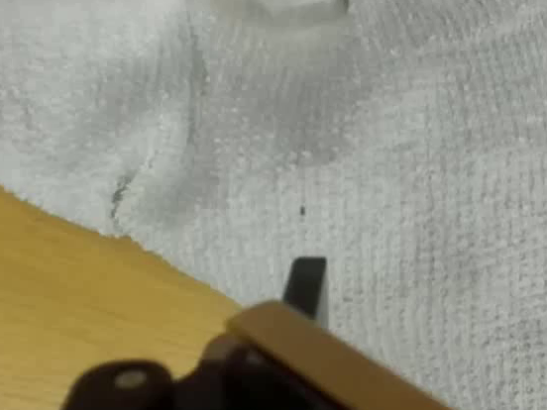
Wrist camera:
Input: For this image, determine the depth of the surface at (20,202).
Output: ~29.1 centimetres.
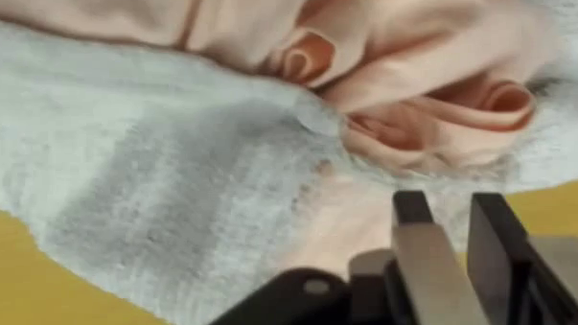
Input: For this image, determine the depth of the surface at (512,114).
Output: ~26.3 centimetres.
